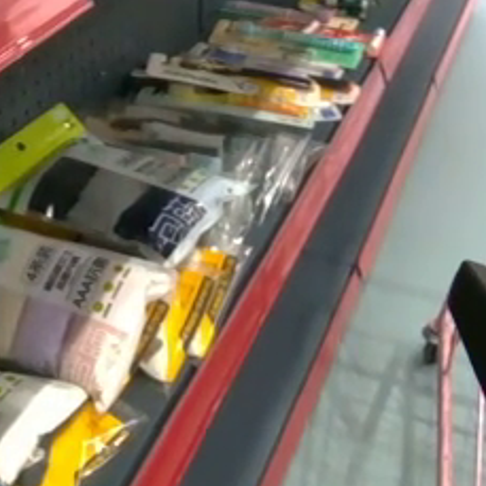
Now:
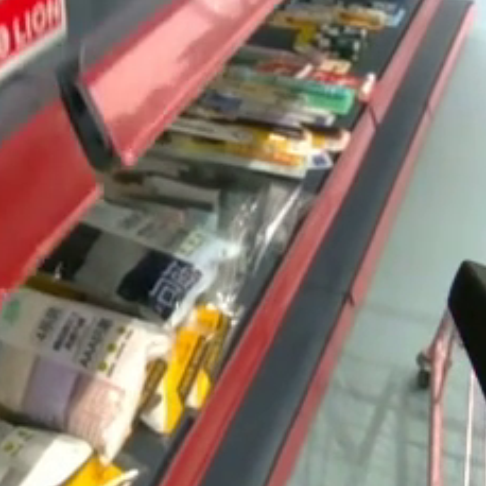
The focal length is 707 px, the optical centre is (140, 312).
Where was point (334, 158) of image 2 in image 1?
[343, 111]
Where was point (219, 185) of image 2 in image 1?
[223, 131]
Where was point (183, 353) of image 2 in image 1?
[186, 295]
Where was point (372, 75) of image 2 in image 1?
[381, 30]
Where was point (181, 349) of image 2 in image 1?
[184, 290]
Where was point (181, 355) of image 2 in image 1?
[184, 298]
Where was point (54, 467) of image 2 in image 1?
[44, 413]
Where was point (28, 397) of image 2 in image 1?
[17, 342]
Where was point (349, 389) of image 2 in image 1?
[352, 365]
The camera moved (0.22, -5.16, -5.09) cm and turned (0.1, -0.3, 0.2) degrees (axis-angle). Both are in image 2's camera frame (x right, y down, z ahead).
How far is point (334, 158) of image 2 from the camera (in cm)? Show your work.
Same point in image 1: (343, 111)
Lens distortion: small
Without the rotation = (343, 111) rotated by (-0.1, 0.3, -0.2) degrees = (346, 111)
Shift in y = 111 - 158 = -47 px
Pixels from centre = 111 - 312 = -201 px
Depth = (focal length · move down - pixels from centre · move ahead) / shift = (707 · (-5.16) - (-201) · (-5.09)) / (-47) = (-3648.12 - 1023.09) / (-47) = -4671.21 / (-47) = 99.4 cm
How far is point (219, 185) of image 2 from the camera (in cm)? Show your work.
Same point in image 1: (223, 131)
Lens distortion: small
Without the rotation = (223, 131) rotated by (-0.1, 0.3, -0.2) degrees = (226, 132)
Shift in y = 132 - 185 = -53 px
Pixels from centre = 132 - 312 = -180 px
Depth = (focal length · move down - pixels from centre · move ahead) / shift = (707 · (-5.16) - (-180) · (-5.09)) / (-53) = (-3648.12 - 916.2) / (-53) = -4564.32 / (-53) = 86.1 cm
